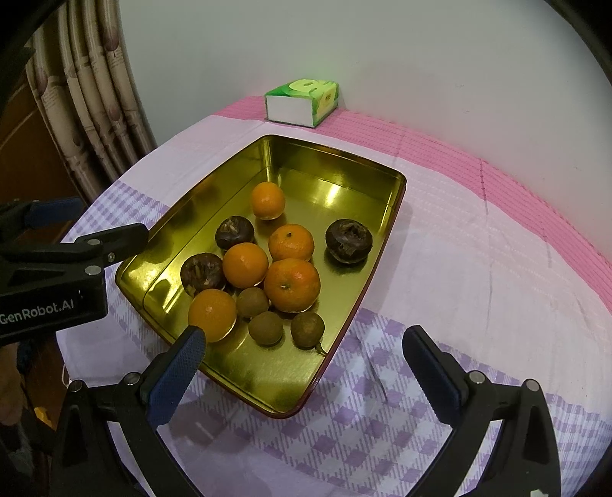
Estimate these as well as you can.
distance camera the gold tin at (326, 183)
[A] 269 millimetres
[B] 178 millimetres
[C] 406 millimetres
A
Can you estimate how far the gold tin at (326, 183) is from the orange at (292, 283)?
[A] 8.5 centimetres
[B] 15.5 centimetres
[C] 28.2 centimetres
B
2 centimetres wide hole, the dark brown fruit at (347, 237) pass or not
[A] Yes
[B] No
B
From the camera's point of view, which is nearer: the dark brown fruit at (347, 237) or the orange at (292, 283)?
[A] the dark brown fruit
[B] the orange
B
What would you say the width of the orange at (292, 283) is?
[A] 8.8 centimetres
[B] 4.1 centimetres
B
